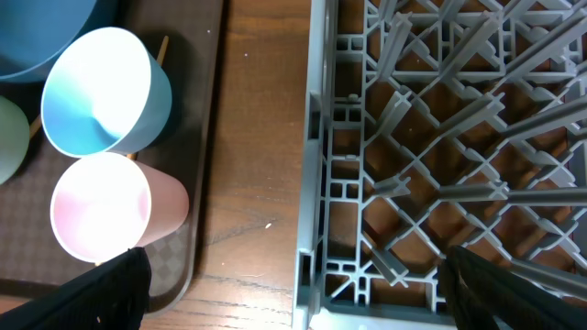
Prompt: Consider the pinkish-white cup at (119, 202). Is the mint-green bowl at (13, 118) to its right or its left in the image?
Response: left

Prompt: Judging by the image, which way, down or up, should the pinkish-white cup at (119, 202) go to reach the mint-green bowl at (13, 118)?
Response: up

